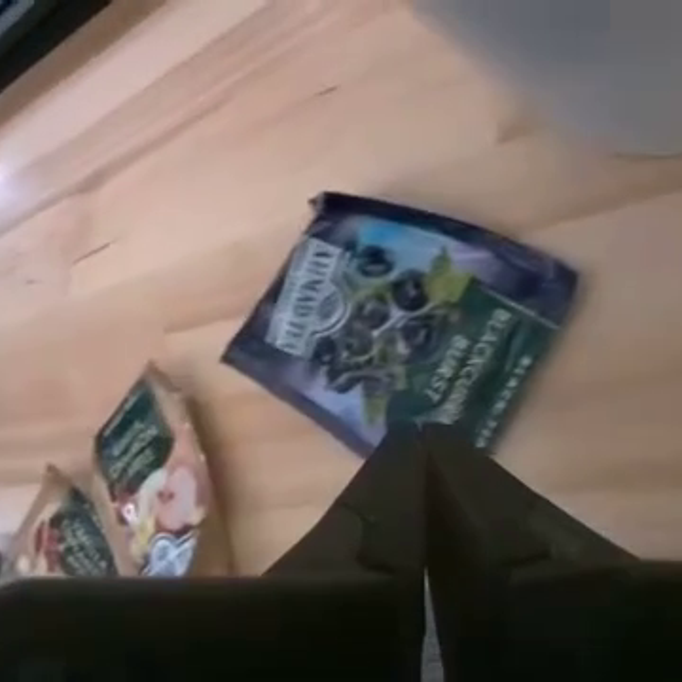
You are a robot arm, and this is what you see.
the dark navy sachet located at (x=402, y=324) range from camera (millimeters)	148
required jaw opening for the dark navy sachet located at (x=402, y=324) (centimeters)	6
